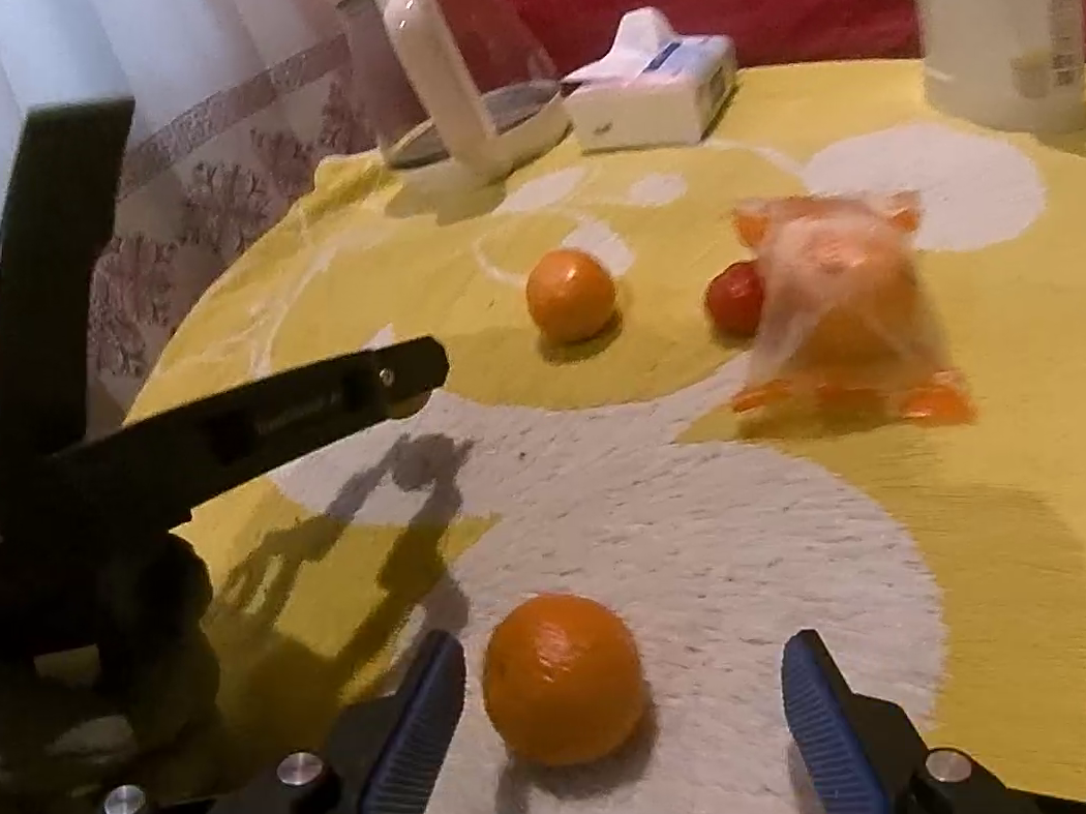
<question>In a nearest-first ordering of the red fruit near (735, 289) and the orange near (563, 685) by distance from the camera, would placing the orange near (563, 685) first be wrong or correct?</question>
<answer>correct</answer>
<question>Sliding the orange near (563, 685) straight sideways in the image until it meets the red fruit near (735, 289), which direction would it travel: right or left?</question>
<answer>right</answer>
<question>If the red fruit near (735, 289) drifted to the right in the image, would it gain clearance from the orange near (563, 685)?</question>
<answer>yes</answer>
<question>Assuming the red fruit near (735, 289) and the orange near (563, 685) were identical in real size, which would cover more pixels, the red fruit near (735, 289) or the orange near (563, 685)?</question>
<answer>the orange</answer>
